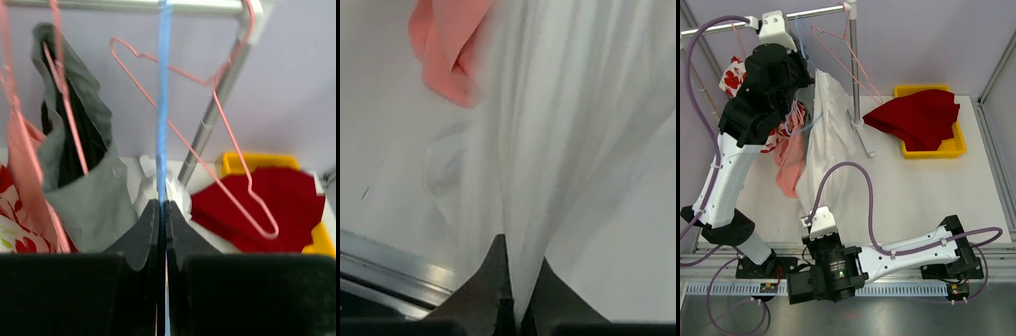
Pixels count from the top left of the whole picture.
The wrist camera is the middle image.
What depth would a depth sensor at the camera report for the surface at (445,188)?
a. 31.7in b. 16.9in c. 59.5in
b. 16.9in
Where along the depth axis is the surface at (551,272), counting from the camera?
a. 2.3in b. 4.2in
b. 4.2in
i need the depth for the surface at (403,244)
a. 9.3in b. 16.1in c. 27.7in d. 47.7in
b. 16.1in
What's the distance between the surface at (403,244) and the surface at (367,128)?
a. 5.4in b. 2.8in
a. 5.4in
